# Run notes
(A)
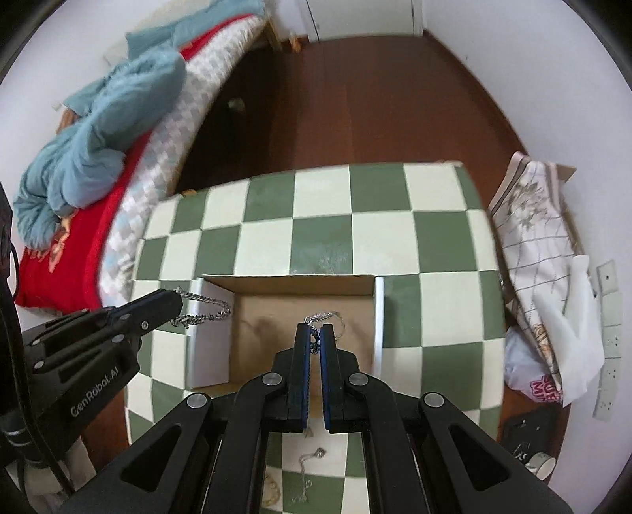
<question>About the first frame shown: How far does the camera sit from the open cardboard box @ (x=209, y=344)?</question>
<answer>239 millimetres</answer>
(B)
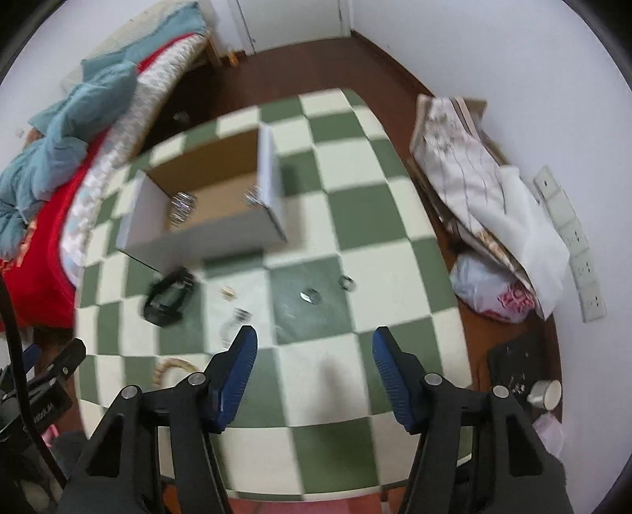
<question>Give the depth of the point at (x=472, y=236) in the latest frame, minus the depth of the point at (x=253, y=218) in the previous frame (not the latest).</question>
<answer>169 millimetres</answer>
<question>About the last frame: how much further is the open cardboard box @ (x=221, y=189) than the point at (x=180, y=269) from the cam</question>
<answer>50 millimetres</answer>
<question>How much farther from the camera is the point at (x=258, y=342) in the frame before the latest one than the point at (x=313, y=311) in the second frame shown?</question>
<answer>45 millimetres</answer>
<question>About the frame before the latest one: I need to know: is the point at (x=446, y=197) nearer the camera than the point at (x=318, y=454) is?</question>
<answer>no</answer>
